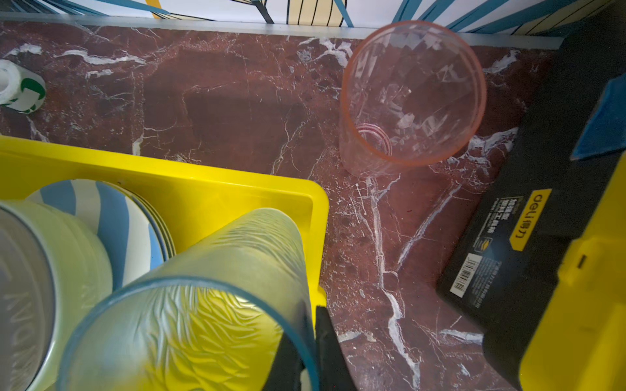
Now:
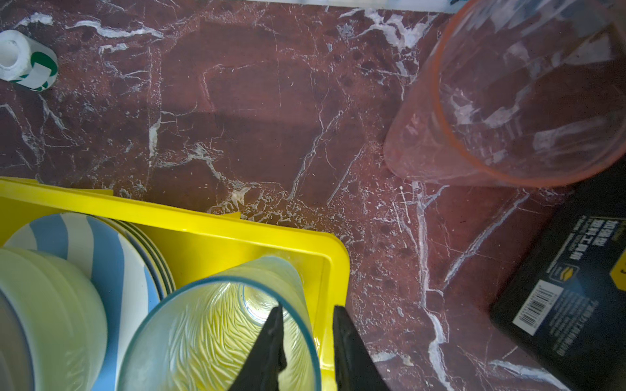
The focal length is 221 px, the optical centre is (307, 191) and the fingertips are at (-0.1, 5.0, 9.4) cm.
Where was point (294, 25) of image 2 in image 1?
[261, 52]
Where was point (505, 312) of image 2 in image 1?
[446, 284]
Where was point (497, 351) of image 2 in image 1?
[445, 321]
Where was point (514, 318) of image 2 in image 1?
[451, 287]
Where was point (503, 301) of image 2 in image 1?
[445, 276]
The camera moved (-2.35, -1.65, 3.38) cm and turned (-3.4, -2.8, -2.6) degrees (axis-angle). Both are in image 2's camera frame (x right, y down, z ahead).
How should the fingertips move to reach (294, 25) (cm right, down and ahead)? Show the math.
Match in image 1: (261, 52)
Lens distortion: small
Corrected for the turn = (261, 52) rotated by (3.4, 2.8, 2.6) degrees = (277, 32)
Shift in x = 277 - 294 = -17 px
Pixels from centre = 277 - 307 = -30 px
Depth = (focal length × move right - pixels from centre × move ahead) / shift = (221 × (-2.35) - (-30) × 3.38) / (-17) = (-519.35 - (-101.4)) / (-17) = -417.95 / (-17) = 24.6 cm
Right of the camera ≈ -1.3 cm
Down from the camera ≈ -17.3 cm
From the fingertips = (right, down, depth) - fingertips = (-1.3, -17.3, 24.6) - (-0.1, 5.0, 9.4) = (-1.2, -22.3, 15.2) cm
Between the fingers? no
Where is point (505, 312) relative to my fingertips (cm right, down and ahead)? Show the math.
Match in image 1: (446, 284)
Lens distortion: small
Corrected for the turn = (446, 284) rotated by (3.4, 2.8, 2.6) degrees = (454, 278)
Shift in x = 454 - 505 = -51 px
Pixels from centre = 454 - 307 = 147 px
Depth = (focal length × move right - pixels from centre × move ahead) / shift = (221 × (-2.35) - 147 × 3.38) / (-51) = (-519.35 - 496.86) / (-51) = -1016.21 / (-51) = 19.9 cm
Right of the camera ≈ 18.0 cm
Down from the camera ≈ 10.2 cm
From the fingertips = (right, down, depth) - fingertips = (18.0, 10.2, 19.9) - (-0.1, 5.0, 9.4) = (18.1, 5.2, 10.5) cm
Between the fingers? no
